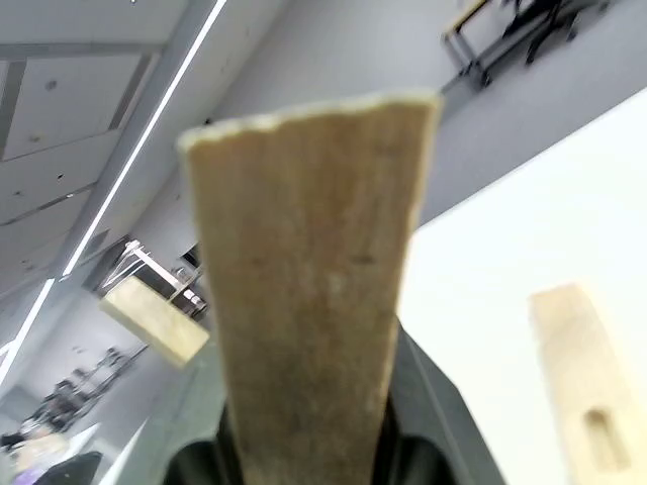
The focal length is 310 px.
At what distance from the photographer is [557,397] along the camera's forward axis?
0.611 feet

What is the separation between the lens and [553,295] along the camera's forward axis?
0.776 ft

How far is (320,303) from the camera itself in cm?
4.7

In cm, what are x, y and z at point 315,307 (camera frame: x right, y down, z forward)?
(-0.1, 0.7, 4.8)

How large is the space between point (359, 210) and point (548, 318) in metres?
0.250

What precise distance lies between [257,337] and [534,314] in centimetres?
25.8

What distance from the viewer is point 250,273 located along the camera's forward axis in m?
0.045

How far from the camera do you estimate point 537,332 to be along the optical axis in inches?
8.90

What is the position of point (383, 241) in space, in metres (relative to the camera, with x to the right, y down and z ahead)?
(0.009, -0.003, 0.044)

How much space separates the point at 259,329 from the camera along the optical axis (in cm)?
4.9

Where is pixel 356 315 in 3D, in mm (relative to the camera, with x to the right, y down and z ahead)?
(6, 8, 49)

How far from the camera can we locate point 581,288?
0.735 feet

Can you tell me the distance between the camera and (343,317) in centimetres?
4.9

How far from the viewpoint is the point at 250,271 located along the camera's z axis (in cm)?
4.5

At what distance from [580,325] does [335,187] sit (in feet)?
0.798
